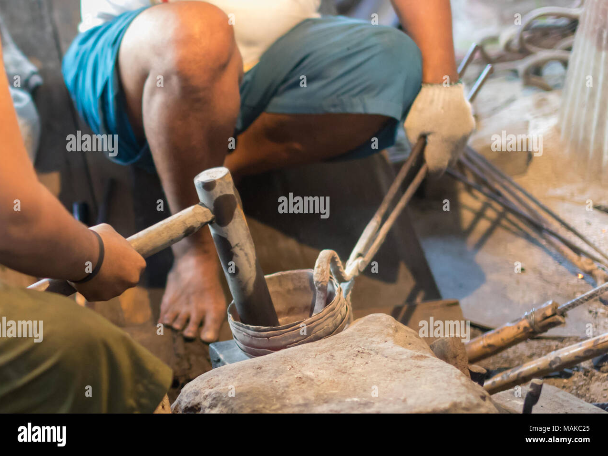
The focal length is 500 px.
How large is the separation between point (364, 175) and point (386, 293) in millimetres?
418

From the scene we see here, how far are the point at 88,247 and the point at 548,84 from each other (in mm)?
2166

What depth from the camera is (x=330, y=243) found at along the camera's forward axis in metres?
1.40

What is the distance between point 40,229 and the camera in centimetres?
56

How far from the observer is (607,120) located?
1669mm

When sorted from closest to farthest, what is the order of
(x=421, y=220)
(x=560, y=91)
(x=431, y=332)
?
(x=431, y=332), (x=421, y=220), (x=560, y=91)

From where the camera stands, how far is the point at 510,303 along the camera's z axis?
135cm

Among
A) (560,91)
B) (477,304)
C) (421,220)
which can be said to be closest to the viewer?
(477,304)

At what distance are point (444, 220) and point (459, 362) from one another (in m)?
1.00

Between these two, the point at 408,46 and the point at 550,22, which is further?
the point at 550,22

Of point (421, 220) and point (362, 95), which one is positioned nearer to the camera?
point (362, 95)

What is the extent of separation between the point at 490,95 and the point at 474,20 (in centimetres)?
81

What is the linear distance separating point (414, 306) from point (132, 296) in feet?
2.26

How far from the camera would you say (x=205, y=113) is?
1002 mm

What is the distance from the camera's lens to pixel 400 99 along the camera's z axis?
1.20 m

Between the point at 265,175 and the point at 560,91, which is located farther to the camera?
the point at 560,91

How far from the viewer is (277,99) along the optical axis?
124 centimetres

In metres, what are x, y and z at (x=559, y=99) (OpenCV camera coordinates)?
(1.06, -0.53, 2.07)

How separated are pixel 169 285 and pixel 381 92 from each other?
69 centimetres

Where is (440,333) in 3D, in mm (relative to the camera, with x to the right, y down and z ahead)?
(317, 245, 1157)

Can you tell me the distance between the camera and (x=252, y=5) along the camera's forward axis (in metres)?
1.18

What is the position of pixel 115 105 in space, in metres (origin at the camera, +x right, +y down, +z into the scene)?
(-0.43, -0.28, 1.13)

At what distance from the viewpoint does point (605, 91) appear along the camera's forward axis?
5.43 feet
